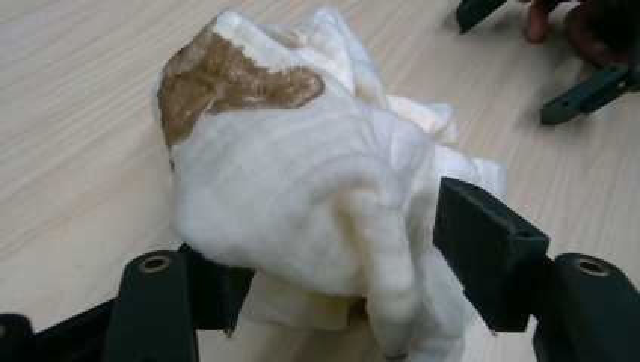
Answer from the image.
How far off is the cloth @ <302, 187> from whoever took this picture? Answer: about 74mm
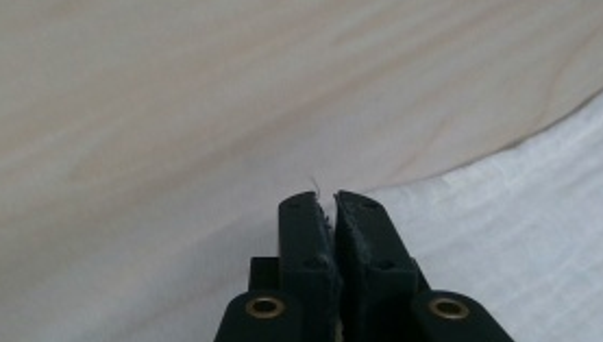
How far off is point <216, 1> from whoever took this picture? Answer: about 180mm
